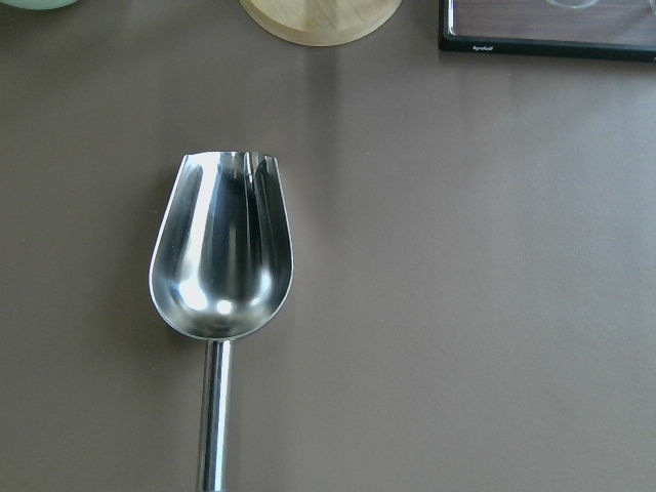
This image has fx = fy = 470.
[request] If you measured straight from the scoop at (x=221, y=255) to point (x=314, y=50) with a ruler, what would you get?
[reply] Roughly 18.0 cm
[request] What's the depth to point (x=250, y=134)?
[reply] Roughly 37.1 cm
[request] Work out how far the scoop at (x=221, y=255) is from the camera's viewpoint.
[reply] Roughly 34.0 cm
